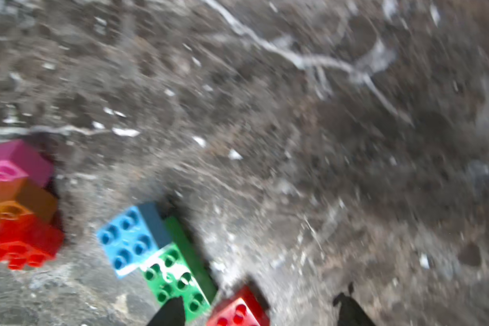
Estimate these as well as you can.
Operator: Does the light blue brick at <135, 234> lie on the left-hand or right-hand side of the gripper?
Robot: Left.
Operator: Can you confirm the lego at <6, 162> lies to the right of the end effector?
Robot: No.
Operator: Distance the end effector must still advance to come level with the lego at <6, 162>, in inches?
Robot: 3.7 inches.
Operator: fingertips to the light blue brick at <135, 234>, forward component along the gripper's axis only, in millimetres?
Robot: 65 millimetres.
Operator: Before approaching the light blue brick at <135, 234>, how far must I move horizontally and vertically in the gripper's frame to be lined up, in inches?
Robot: 3.0 inches left and 1.0 inches down.
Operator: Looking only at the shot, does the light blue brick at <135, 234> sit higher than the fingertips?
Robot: Yes.
